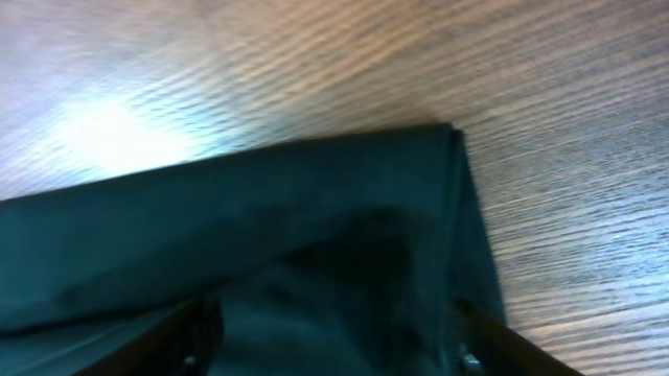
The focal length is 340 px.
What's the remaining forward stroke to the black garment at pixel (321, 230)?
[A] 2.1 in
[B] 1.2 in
A
